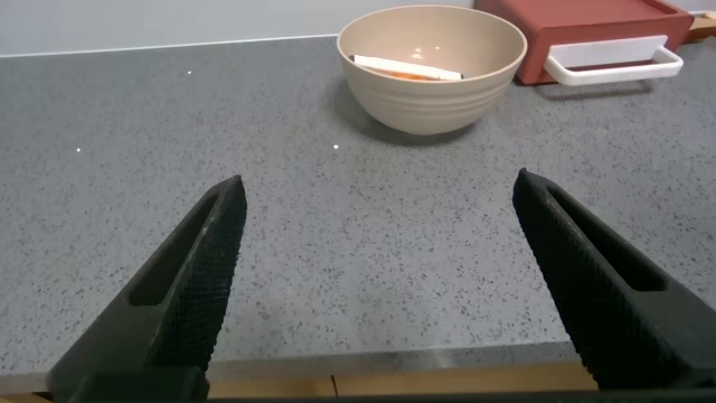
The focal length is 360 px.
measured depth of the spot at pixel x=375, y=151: 0.403 m.
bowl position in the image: x=432, y=67
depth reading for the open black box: Open black box not visible.
